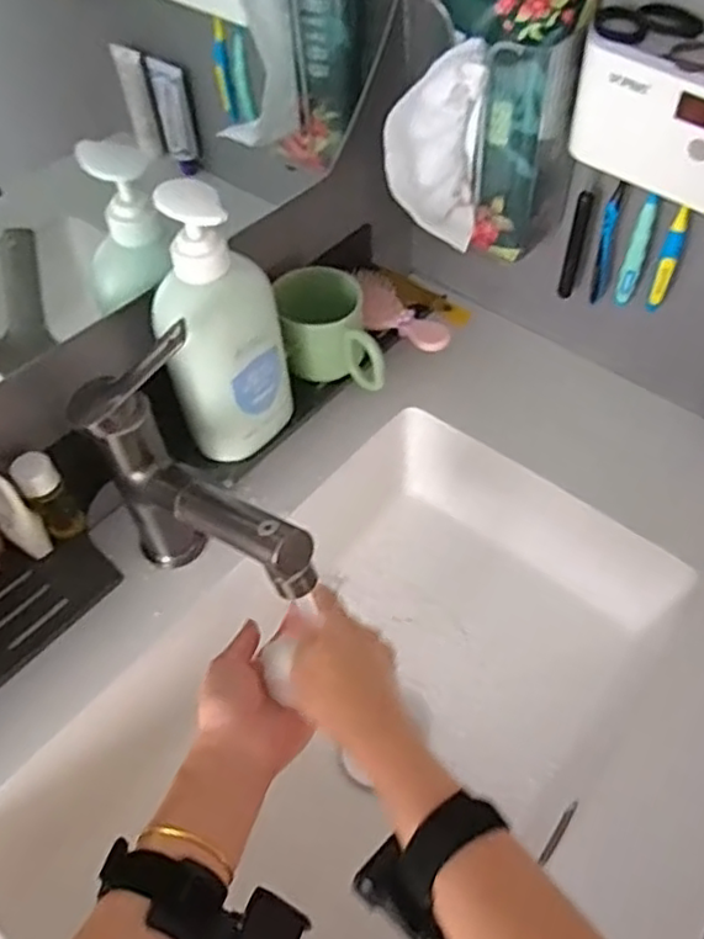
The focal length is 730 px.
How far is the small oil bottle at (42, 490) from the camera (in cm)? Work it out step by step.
Opposite edges: (20, 454), (74, 537)
Actual size ≈ 7.0 cm
Apparent size = √((74 - 20)² + (537 - 454)²) = 99 px
Distance = focal length · actual size / apparent size = 730 · 7.0 / 99 = 51.6 cm
